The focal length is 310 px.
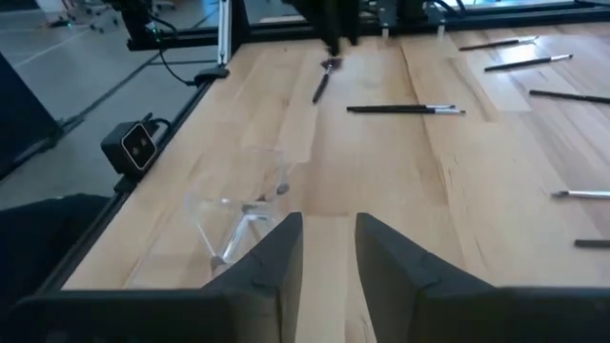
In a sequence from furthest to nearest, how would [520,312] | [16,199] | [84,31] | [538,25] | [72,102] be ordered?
1. [84,31]
2. [72,102]
3. [16,199]
4. [538,25]
5. [520,312]

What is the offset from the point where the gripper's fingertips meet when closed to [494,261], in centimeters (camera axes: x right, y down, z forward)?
(14.0, 5.0, 13.1)

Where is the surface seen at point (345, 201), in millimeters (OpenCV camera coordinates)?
(42, 27, 303)

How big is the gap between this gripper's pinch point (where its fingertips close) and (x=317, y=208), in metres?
0.192

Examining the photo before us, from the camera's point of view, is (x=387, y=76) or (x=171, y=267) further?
(x=387, y=76)

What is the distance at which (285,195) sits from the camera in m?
0.318

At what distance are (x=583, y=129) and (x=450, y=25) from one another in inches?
14.06

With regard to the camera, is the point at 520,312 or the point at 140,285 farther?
the point at 140,285

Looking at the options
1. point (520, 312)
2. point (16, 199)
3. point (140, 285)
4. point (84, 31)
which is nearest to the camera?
point (520, 312)

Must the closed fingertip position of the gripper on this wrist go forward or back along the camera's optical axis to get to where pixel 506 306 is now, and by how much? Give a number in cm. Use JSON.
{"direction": "back", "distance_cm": 6.9}

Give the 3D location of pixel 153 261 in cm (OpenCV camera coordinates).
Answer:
(-13.2, 7.8, 27.4)

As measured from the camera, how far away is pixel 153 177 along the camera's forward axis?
36.3cm

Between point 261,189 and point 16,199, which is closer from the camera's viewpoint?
point 261,189

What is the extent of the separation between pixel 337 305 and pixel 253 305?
212 millimetres

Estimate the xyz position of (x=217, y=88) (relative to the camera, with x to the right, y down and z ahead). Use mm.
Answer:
(-144, -145, 526)

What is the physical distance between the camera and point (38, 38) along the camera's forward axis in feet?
13.311

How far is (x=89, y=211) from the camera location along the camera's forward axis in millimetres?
534

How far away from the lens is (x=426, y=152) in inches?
13.56

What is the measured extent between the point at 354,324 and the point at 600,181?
10.75 inches

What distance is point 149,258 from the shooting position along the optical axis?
10.91 inches

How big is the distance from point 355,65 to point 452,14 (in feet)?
0.868

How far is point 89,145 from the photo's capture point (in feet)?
6.476

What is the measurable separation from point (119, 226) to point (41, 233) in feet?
0.983

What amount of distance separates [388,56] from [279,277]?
1.843 feet

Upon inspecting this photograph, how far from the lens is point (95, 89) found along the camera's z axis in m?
2.645

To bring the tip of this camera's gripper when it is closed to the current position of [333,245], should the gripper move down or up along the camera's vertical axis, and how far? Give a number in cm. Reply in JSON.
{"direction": "down", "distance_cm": 4.3}

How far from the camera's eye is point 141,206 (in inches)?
12.96
